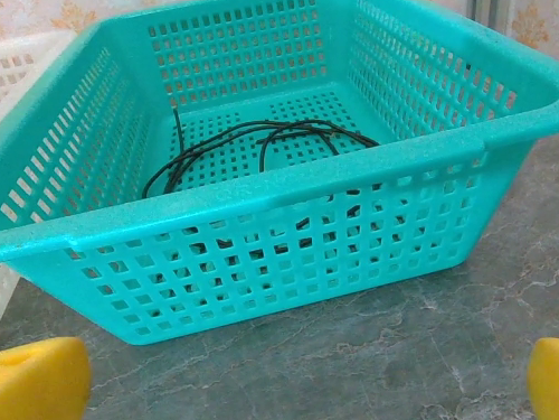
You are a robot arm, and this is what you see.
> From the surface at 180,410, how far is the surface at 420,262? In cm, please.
About 13.4 cm
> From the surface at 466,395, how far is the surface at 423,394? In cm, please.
About 1.8 cm
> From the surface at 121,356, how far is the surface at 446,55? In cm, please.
About 24.7 cm
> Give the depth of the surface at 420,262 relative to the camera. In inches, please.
About 8.7 in
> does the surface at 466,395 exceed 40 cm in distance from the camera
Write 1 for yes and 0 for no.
0
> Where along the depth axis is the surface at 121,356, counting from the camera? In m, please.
About 0.233 m
